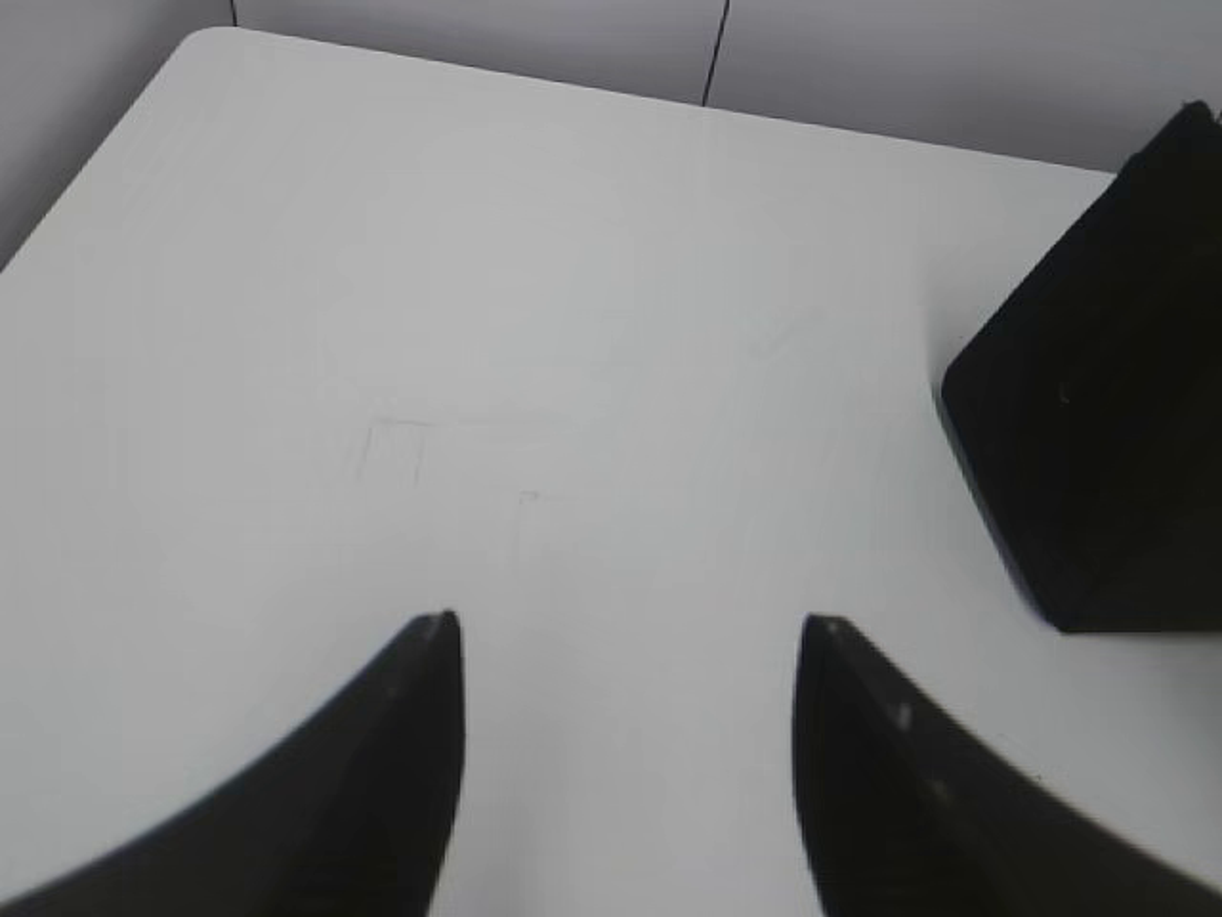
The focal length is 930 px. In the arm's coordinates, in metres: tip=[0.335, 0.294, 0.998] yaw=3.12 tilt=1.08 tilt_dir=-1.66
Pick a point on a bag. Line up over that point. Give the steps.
Bag: at (1108, 423)
Spot straight below the gripper: below the image
Offset right in the image: about 0.206 m
Offset up in the image: about 0.190 m
Image right, in the arm's axes = (cos(yaw), sin(yaw)) = (cos(3.12), sin(3.12)) = (-1.000, 0.022)
Image up, in the arm's axes = (-sin(yaw), cos(yaw)) = (-0.022, -1.000)
Move = offset right * image right + offset up * image up = 0.206 * (-1.000, 0.022) + 0.190 * (-0.022, -1.000) = (-0.210, -0.185) m
Goal = tip + move = (0.335, 0.294) + (-0.210, -0.185) = (0.125, 0.109) m
Distance to move = sqrt((-0.210)^2 + (-0.185)^2) = 0.280 m
Lined up before moving (within 0.02 m)? 0.280 >= 0.02, so no
